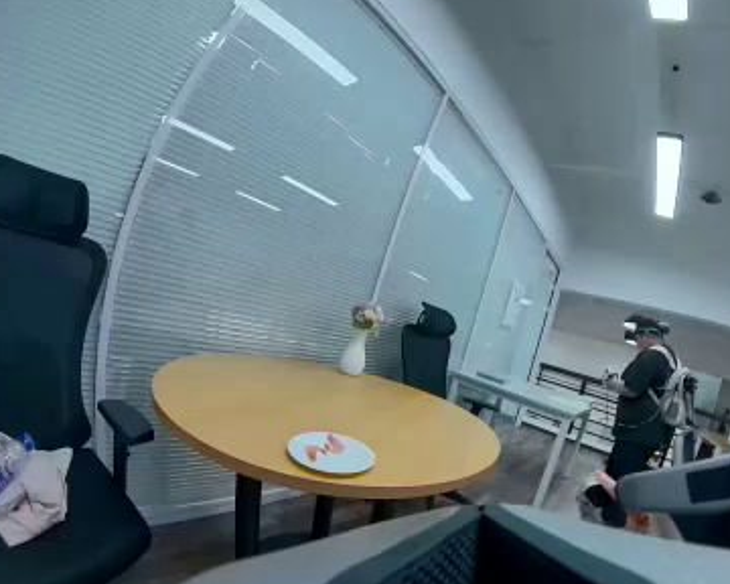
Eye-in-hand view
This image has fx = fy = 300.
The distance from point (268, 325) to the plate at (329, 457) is 85.9 cm.
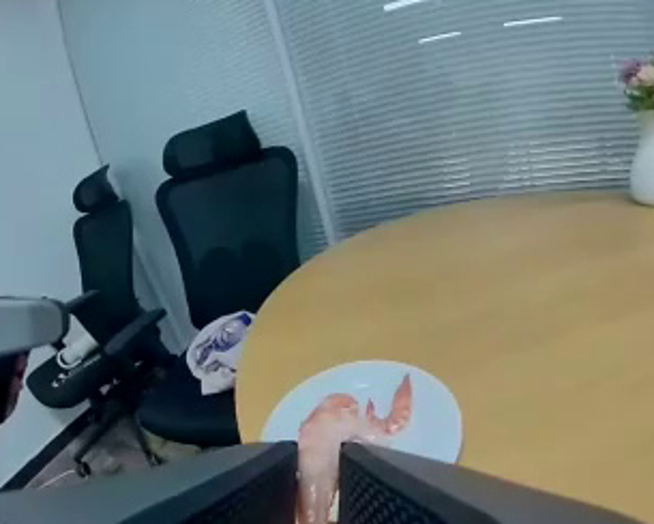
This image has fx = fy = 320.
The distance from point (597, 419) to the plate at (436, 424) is 12.1 cm.
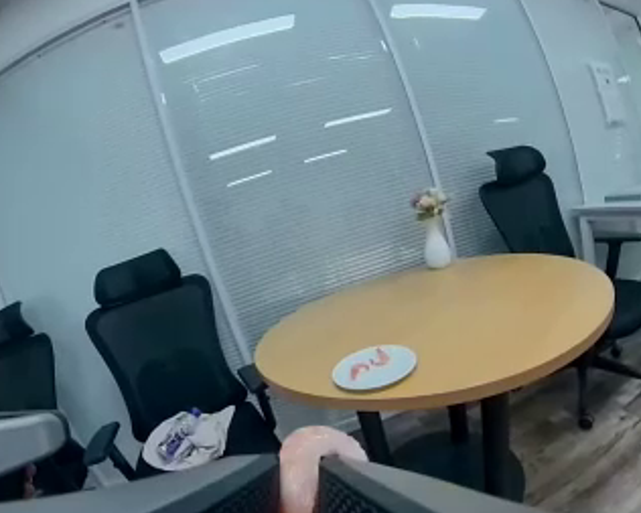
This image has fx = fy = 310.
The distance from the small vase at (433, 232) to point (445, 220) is 29.9 cm.
